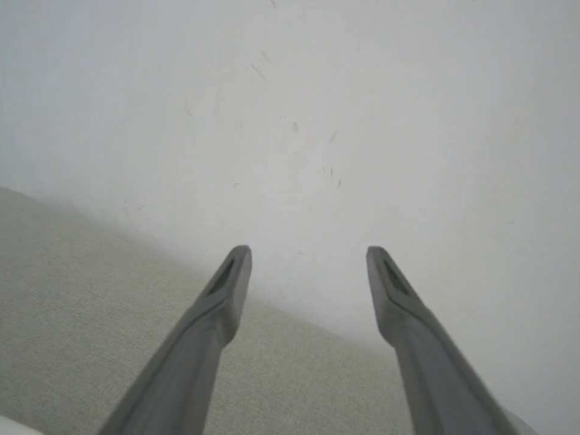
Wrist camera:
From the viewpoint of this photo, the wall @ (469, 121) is 0.408 metres away.
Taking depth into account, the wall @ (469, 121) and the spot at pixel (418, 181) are 0.106 metres apart.
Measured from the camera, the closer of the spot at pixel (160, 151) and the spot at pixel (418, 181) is the spot at pixel (418, 181).
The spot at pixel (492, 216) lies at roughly 0.426 metres from the camera.
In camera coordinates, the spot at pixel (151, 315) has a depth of 0.368 metres.
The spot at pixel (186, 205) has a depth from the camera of 0.635 metres.
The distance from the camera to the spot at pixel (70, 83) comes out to 0.664 metres.
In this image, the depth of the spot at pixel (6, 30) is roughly 0.691 metres.
